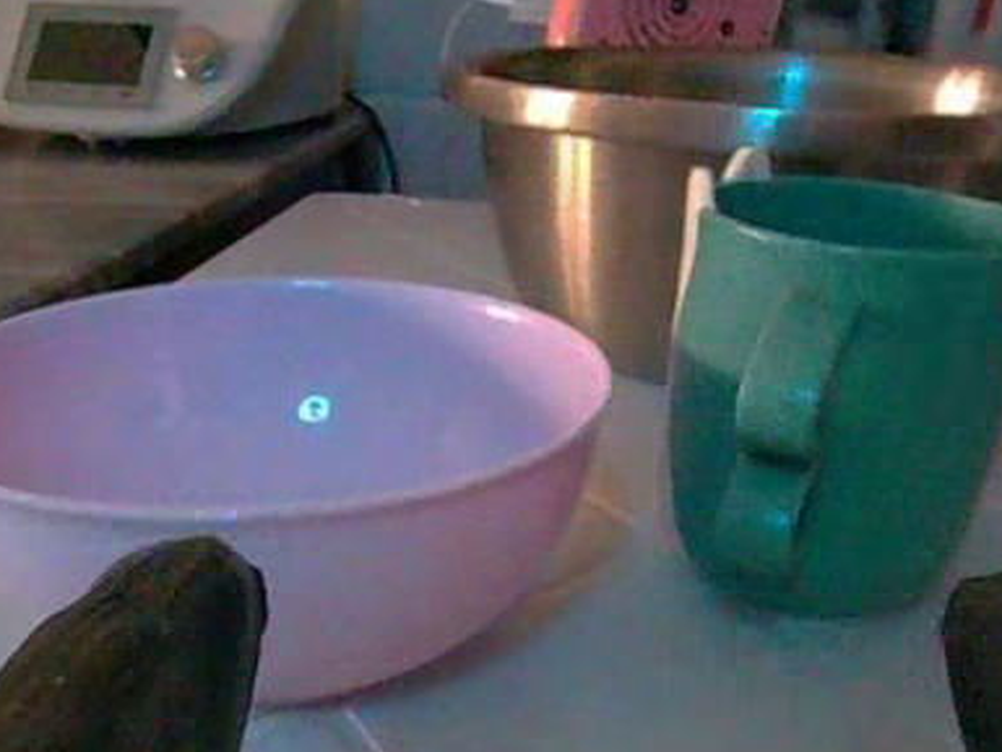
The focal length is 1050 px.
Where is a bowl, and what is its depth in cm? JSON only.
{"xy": [378, 435], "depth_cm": 26.8}
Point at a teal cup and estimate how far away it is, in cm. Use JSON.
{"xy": [854, 310], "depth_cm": 20.1}
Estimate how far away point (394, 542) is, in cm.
16.8
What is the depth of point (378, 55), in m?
0.890
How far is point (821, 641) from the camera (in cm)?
23.9
